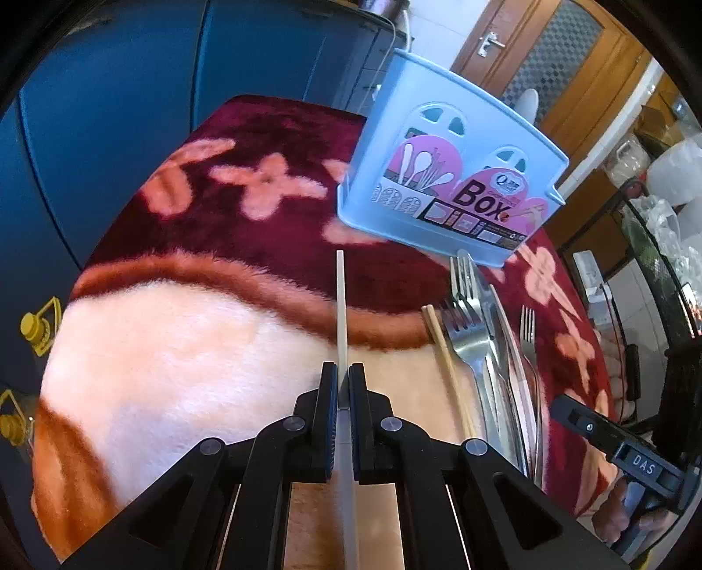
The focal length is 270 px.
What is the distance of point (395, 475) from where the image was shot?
6.5cm

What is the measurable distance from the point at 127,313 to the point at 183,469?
98 millimetres

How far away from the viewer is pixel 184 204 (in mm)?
167

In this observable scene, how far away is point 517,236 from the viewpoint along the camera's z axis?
217 mm

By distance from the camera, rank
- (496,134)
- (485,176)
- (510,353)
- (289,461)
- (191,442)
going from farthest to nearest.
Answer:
(510,353) > (485,176) > (496,134) > (191,442) > (289,461)

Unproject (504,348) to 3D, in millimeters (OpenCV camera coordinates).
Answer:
(117, 36, 174)

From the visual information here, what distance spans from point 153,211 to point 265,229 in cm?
8.8

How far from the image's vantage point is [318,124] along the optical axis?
30.3cm

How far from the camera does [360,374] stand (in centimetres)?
11.0

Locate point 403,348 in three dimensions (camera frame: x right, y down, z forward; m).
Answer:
(0.034, 0.028, 0.156)

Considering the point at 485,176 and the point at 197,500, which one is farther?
the point at 485,176

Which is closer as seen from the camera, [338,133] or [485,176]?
[485,176]

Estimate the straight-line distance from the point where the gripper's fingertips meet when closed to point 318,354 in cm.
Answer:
1.7

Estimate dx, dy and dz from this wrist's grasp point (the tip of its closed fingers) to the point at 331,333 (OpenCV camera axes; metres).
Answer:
(-0.008, -0.017, 0.016)

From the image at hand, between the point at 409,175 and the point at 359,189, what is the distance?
3.9cm

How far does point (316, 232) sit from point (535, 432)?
8.91 inches

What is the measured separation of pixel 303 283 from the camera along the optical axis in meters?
0.158

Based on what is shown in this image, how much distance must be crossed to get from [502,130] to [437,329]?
14.1cm

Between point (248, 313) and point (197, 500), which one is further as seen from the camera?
point (248, 313)

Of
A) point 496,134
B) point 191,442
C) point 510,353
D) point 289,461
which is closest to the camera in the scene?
point 289,461

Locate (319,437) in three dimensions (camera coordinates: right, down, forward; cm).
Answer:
(-0.8, 4.2, 7.6)

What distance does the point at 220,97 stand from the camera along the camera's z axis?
470mm

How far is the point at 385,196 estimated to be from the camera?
187mm

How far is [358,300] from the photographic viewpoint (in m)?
0.165

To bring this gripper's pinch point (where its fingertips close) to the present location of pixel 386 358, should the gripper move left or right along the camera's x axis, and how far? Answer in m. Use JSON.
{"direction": "right", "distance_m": 0.023}

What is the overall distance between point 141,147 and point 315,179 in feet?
1.559

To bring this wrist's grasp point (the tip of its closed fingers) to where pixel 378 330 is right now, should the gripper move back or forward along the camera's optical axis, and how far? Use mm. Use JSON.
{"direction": "forward", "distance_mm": 27}
